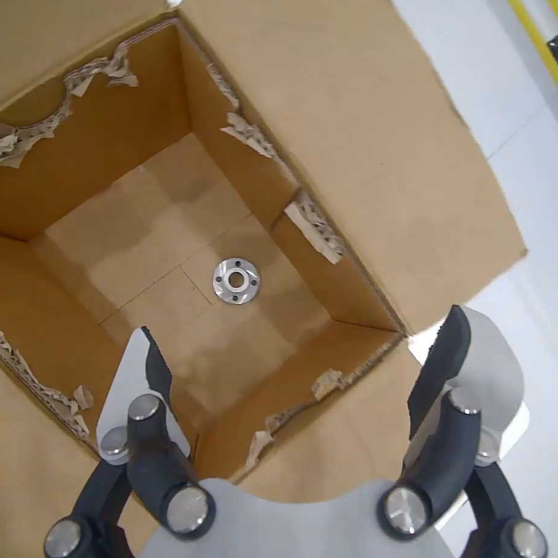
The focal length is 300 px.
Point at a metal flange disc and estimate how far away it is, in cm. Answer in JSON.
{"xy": [236, 281], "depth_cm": 35.4}
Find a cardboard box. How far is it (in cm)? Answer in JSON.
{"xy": [111, 152], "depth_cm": 27.2}
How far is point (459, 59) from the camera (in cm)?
120.3
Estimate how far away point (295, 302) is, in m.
0.377
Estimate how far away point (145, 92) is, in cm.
23.5
